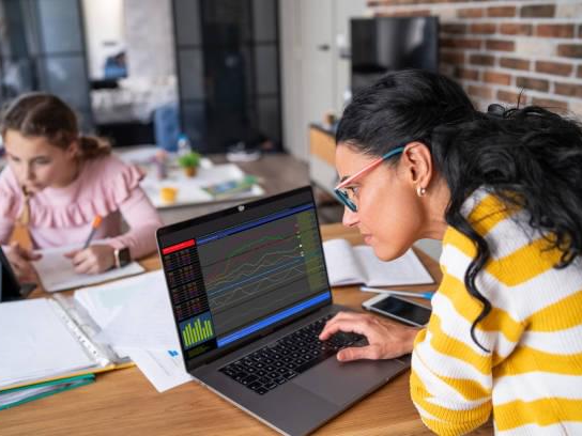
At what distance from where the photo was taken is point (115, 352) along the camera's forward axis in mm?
1145

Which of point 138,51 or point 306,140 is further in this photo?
point 138,51

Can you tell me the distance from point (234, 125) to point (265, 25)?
1.02 m

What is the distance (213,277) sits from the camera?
1103mm

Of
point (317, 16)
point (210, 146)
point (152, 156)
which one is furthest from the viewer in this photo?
point (210, 146)

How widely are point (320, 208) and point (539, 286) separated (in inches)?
153

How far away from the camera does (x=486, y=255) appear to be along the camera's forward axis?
802mm

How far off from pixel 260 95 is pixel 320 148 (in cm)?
217

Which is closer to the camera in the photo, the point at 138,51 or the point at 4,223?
the point at 4,223

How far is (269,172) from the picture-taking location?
5.79 metres

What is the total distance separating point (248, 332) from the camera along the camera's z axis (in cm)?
115

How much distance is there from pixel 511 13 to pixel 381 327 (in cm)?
230

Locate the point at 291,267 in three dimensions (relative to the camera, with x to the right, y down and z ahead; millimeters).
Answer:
(1, 95, 1231)

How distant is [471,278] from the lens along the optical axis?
0.81m

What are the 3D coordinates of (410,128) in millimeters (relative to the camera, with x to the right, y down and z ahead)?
(169, -127, 922)

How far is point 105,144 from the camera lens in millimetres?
2016

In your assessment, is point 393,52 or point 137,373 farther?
point 393,52

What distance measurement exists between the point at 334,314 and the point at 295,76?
5.18 metres

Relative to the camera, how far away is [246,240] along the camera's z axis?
115 cm

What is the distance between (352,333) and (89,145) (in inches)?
46.3

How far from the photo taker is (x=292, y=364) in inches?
42.6

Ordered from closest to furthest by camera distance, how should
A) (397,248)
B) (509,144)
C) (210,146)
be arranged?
(509,144) → (397,248) → (210,146)

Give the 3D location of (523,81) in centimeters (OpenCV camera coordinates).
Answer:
(104, -61, 291)
